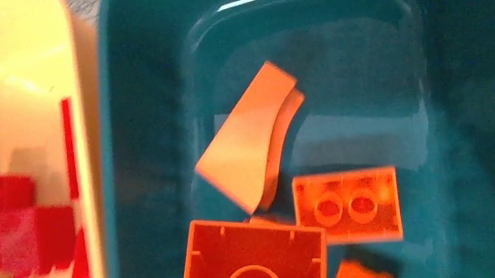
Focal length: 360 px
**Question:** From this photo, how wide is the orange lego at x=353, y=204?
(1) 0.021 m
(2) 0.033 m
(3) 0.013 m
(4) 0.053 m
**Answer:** 2

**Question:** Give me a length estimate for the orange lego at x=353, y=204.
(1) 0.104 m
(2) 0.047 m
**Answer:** 2

